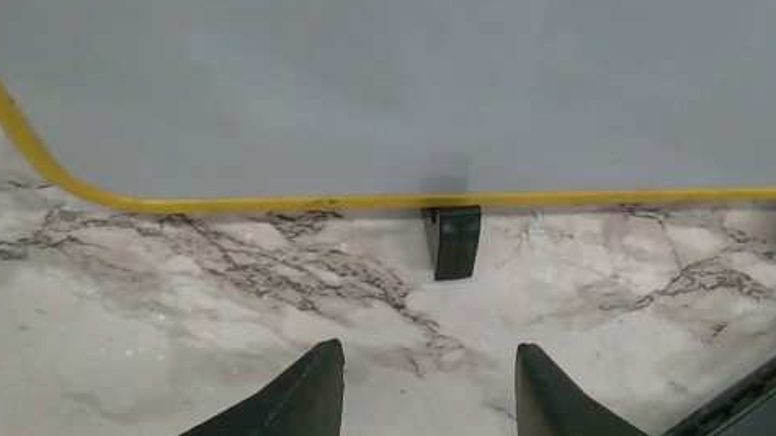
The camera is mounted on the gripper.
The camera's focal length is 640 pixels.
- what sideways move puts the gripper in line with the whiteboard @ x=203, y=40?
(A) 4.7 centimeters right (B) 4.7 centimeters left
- B
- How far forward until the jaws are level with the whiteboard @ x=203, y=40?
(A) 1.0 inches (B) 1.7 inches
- B
